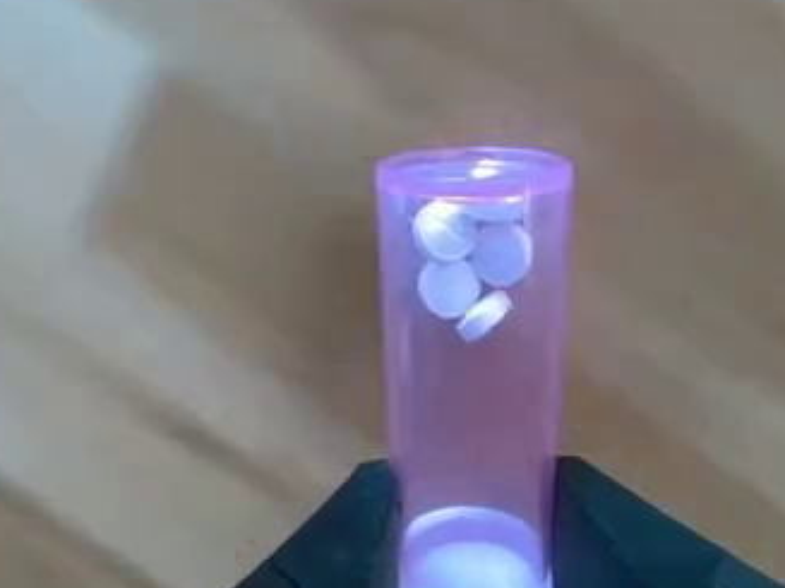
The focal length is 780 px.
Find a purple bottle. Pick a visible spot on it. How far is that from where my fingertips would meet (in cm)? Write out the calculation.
Where the fingertips would meet: at (480, 491), depth ≈ 10.9 cm
Purple bottle: at (476, 382), depth ≈ 9.6 cm
Forward = object depth - fingertip depth = 9.6 - 10.9 = -1.3 cm
Right of the fingertips ≈ -0.2 cm
Down from the fingertips ≈ -1.6 cm
Distance = √(forward² + right² + down²) = √((-1.3)² + (-0.2)² + (-1.6)²) = 2.1 cm
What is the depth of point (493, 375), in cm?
9.6
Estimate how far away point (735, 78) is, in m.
0.096
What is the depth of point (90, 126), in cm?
11.6
